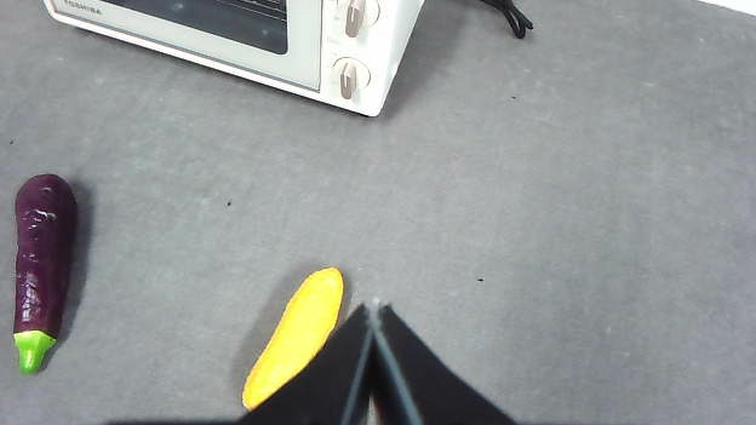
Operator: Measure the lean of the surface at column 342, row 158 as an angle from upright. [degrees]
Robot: 90
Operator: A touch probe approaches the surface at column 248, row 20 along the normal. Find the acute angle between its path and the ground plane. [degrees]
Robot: 31
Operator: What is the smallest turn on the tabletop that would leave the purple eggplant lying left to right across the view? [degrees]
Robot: 81
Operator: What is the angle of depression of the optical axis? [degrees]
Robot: 59
